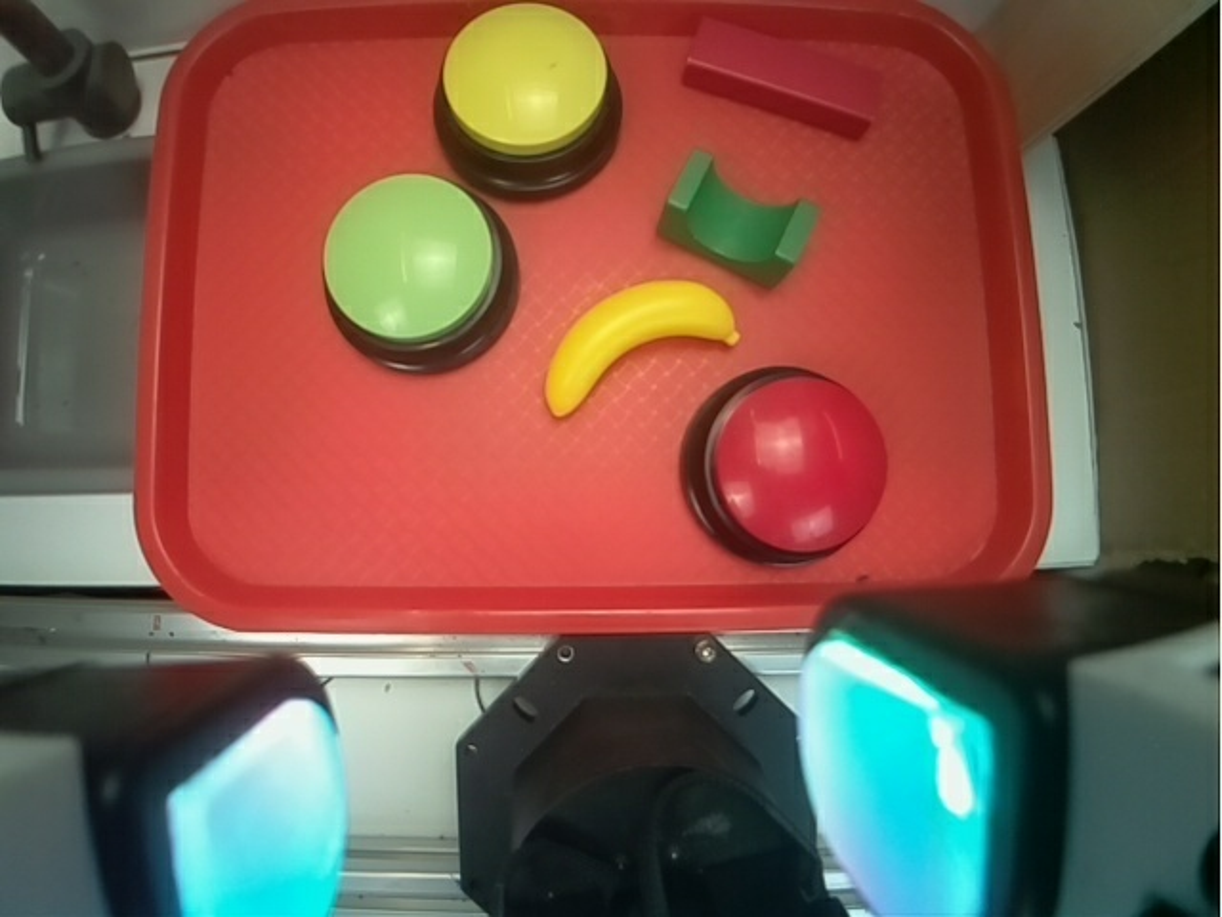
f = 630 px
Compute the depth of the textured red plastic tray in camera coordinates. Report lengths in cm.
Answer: 28.0 cm
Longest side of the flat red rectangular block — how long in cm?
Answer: 9.3 cm
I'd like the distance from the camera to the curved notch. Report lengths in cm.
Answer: 28.1 cm
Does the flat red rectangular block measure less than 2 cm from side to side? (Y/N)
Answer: N
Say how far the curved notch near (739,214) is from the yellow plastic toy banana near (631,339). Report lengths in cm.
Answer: 7.8 cm
